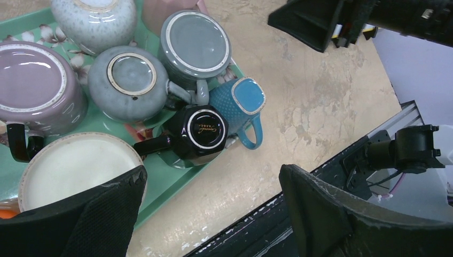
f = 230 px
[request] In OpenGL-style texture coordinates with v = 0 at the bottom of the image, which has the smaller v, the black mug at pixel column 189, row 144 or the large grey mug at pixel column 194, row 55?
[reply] The black mug
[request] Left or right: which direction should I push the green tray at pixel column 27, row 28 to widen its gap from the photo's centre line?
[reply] Left
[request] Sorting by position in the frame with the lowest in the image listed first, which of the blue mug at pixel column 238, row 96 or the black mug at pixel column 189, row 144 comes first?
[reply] The black mug
